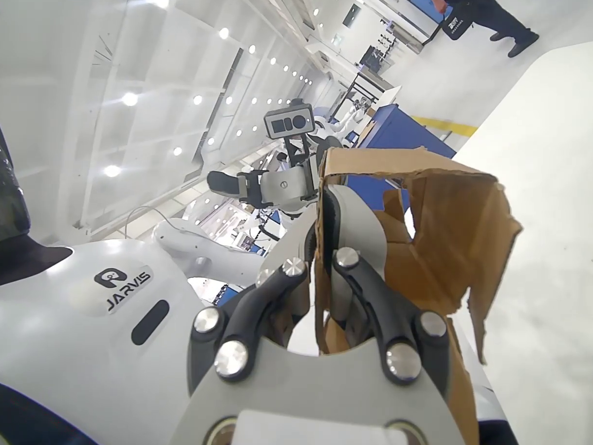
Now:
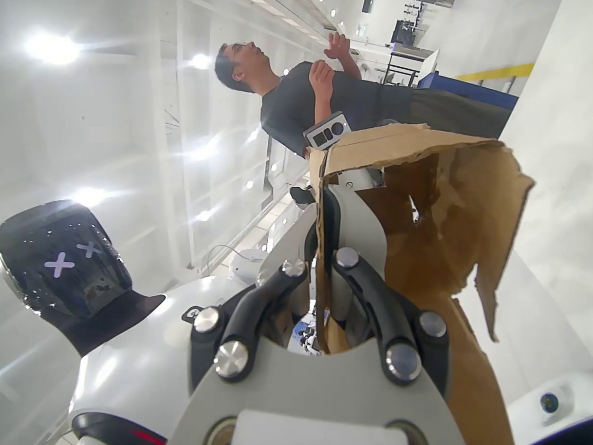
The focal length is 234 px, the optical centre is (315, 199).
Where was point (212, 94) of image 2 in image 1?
[162, 40]
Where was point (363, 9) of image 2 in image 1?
[344, 22]
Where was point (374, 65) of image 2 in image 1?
[339, 77]
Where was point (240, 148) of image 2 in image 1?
[179, 109]
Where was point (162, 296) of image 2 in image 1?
[67, 250]
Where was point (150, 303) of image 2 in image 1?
[50, 255]
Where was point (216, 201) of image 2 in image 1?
[132, 158]
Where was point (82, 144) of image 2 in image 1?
out of view
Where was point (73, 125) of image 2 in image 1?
out of view
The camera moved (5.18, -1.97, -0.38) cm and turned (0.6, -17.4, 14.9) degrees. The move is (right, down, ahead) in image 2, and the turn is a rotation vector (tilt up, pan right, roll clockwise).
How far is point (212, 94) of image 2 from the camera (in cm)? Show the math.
In image 1: (162, 40)
Lens distortion: too large to triangulate
Estimated depth ≈ 410.1 cm
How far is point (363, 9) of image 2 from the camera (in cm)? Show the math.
In image 1: (344, 22)
Lens distortion: small
With the camera's turn undone = (344, 22) rotated by (-0.6, 17.4, -14.9) degrees = (369, 5)
Parallax in x = 369 - 363 = 6 px, too small to triangulate
Estimated depth ≈ 577.8 cm
